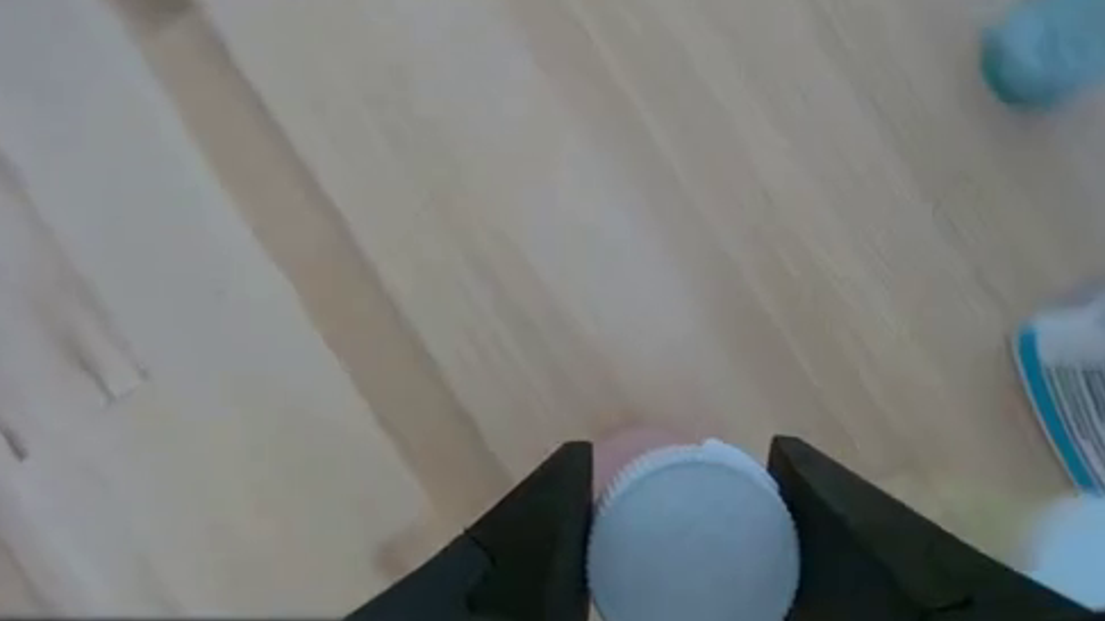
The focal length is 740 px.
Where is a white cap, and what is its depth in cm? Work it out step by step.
Position in the image: (694, 535)
Endpoints: (587, 552), (796, 552)
Size in the image = 796 - 587 = 209 px
Physical size ≈ 2.5 cm
Depth = focal length · physical size / size in the image = 740 · 2.5 / 209 = 8.9 cm
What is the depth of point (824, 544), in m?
0.081
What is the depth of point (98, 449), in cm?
19.1
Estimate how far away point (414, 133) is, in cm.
15.5
